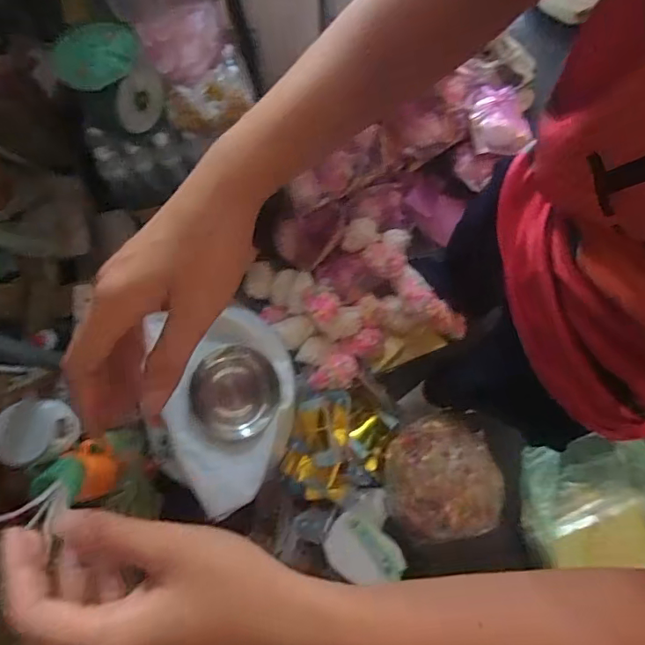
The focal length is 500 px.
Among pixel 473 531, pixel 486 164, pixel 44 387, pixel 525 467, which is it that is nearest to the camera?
pixel 44 387

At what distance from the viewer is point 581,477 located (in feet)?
4.16

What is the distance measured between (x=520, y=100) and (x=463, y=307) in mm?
723

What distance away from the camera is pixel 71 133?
1322 millimetres

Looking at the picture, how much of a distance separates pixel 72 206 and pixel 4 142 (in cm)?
21.9

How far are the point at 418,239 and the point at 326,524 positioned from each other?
793mm

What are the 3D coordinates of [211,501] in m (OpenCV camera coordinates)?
(-0.229, 0.362, 1.070)

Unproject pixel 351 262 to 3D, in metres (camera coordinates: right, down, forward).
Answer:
(0.078, -0.165, 1.352)

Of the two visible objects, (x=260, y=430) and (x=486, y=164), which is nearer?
(x=260, y=430)

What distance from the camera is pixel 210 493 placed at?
1.07 meters

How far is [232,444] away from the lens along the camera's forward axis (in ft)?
3.65

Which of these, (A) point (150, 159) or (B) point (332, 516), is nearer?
(A) point (150, 159)

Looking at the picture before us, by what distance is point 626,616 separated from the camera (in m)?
0.27

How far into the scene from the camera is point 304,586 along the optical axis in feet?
0.89

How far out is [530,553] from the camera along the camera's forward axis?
1.22 metres

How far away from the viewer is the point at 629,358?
15.11 inches

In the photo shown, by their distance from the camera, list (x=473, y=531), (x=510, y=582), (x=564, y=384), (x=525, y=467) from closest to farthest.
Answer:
1. (x=510, y=582)
2. (x=564, y=384)
3. (x=473, y=531)
4. (x=525, y=467)

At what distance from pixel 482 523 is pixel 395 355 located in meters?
0.44

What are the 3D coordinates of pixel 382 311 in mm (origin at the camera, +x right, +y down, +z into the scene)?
(162, -35, 1375)

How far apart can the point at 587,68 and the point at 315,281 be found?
1.01 meters

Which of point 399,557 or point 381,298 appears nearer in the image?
point 399,557

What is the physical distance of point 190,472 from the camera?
1.07 metres

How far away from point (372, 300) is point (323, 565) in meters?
0.66
